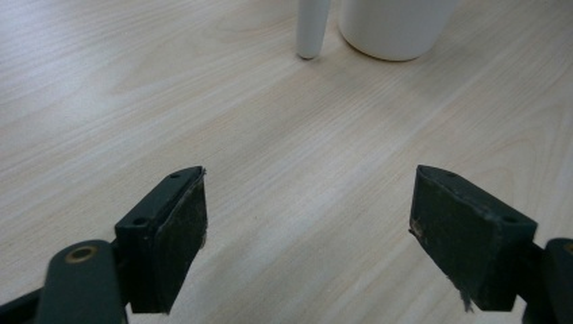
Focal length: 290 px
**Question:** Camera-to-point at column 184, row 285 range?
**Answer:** Depth: 11.6 cm.

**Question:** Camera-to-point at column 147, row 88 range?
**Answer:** Depth: 17.4 cm.

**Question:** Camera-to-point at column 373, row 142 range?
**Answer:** Depth: 16.3 cm.

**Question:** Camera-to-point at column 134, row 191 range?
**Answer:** Depth: 13.7 cm.

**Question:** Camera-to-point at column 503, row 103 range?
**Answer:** Depth: 18.8 cm.

